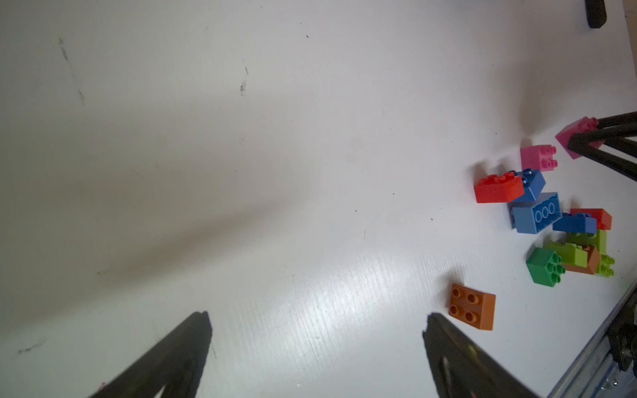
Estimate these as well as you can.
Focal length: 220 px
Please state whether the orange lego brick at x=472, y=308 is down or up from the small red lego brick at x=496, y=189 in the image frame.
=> down
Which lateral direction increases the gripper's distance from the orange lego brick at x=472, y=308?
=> left
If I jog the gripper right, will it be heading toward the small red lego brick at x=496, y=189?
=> yes
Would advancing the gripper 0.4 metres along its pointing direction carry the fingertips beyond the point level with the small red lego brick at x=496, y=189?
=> yes
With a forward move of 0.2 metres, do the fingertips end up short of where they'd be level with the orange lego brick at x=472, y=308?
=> no
